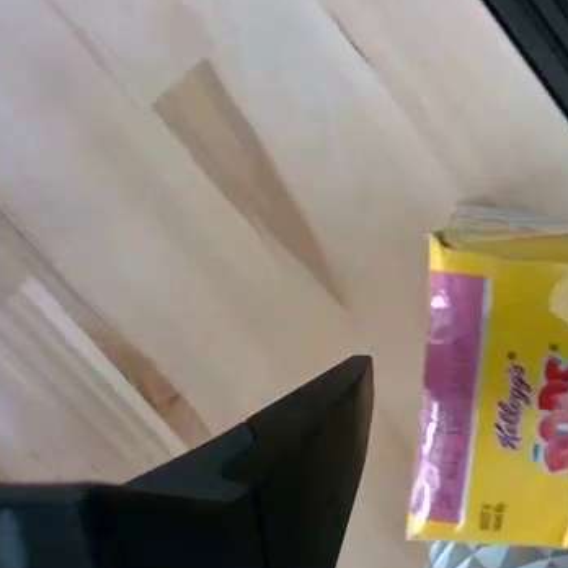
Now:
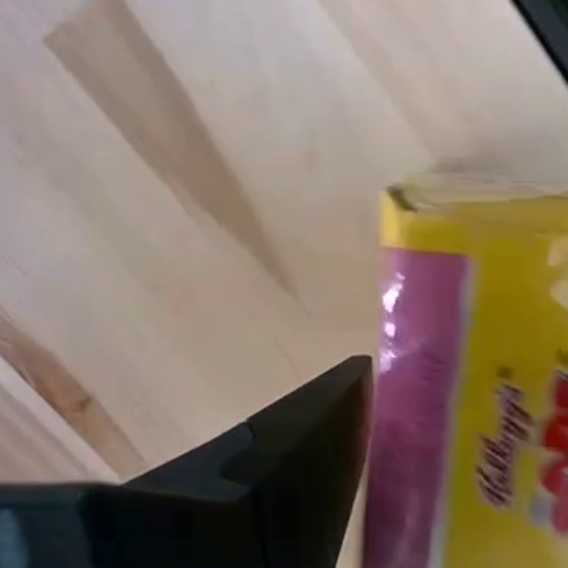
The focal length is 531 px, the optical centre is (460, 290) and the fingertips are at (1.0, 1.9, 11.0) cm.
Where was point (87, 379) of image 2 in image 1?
[176, 379]
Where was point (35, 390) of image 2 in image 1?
[135, 389]
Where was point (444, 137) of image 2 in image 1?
[473, 177]
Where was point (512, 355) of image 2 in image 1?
[517, 344]
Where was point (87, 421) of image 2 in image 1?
[175, 414]
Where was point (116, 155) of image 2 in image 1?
[206, 198]
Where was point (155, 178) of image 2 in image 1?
[237, 216]
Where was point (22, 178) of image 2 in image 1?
[129, 216]
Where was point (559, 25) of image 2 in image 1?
[567, 80]
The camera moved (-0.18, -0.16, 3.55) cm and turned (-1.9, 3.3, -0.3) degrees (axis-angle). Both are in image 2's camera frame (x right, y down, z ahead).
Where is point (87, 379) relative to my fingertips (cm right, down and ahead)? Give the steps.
In image 1: (176, 379)
Lens distortion: small
With the camera's turn undone = (176, 379) rotated by (1.9, -3.3, 0.3) degrees = (137, 362)
Shift in x = 137 - 87 = 50 px
Pixels from centre = 137 - 460 = -323 px
Depth = (focal length * move right - pixels from centre * move ahead) / shift = (531 * (-0.18) - (-323) * 3.55) / 50 = (-95.58 - (-1146.65)) / 50 = 1051.07 / 50 = 21.0 cm
Right of the camera ≈ -15.0 cm
Down from the camera ≈ 3.6 cm
From the fingertips = (right, down, depth) - fingertips = (-15.0, 3.6, 21.0) - (1.0, 1.9, 11.0) = (-16.0, 1.7, 10.0) cm
Would closing now pinch that exact spot? no
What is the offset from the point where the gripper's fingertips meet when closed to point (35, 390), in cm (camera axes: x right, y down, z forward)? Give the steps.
In image 1: (135, 389)
Lens distortion: small
With the camera's turn undone = (135, 389) rotated by (1.9, -3.3, 0.3) degrees = (93, 372)
Shift in x = 93 - 35 = 58 px
Pixels from centre = 93 - 460 = -367 px
Depth = (focal length * move right - pixels from centre * move ahead) / shift = (531 * (-0.18) - (-367) * 3.55) / 58 = (-95.58 - (-1302.85)) / 58 = 1207.27 / 58 = 20.8 cm
Right of the camera ≈ -16.9 cm
Down from the camera ≈ 4.0 cm
From the fingertips = (right, down, depth) - fingertips = (-16.9, 4.0, 20.8) - (1.0, 1.9, 11.0) = (-17.9, 2.1, 9.8) cm
Would closing now pinch that exact spot? no
